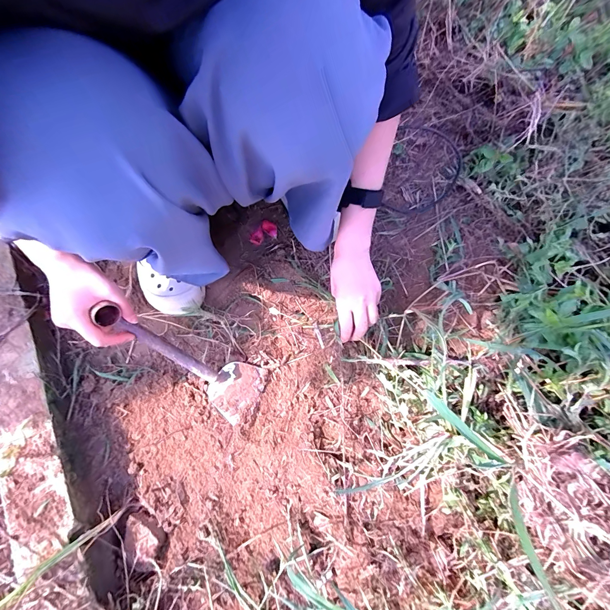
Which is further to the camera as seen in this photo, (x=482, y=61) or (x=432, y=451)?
(x=482, y=61)

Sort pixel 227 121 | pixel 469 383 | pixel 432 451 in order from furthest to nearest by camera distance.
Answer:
pixel 432 451
pixel 469 383
pixel 227 121

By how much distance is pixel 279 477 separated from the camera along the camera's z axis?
1.589ft

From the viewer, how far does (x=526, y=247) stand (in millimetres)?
477

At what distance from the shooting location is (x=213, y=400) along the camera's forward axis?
0.50 metres

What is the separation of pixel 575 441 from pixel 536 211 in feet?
1.33

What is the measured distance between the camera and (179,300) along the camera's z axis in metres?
0.51

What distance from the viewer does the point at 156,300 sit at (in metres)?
0.52

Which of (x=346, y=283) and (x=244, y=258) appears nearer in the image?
(x=346, y=283)

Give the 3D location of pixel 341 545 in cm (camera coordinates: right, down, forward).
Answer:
(5.5, 35.6, 45.8)

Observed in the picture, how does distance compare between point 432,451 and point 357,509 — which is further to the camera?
point 357,509

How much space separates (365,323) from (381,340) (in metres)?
0.08

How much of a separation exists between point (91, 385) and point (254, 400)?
0.881 feet

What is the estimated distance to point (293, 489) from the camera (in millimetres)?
484

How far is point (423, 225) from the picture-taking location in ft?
1.90

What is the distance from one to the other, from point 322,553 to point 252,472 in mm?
155

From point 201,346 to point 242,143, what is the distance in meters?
0.41

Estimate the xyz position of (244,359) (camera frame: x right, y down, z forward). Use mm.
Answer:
(-102, 92, 526)

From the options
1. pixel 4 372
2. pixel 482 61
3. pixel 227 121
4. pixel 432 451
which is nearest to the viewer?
pixel 227 121

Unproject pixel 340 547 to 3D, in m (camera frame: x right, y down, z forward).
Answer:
(0.053, 0.360, 0.459)

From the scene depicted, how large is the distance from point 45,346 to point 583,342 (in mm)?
749

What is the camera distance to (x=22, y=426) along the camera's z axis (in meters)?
0.44

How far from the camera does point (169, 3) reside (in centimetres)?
15.6
